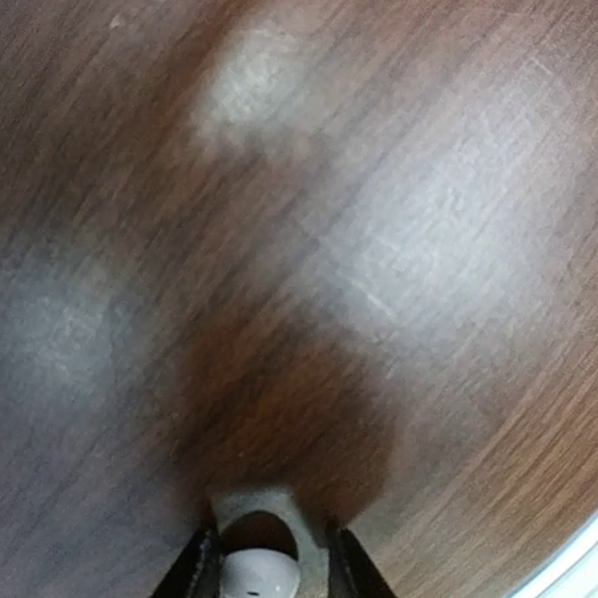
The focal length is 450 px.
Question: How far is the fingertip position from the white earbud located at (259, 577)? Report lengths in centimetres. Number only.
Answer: 0.8

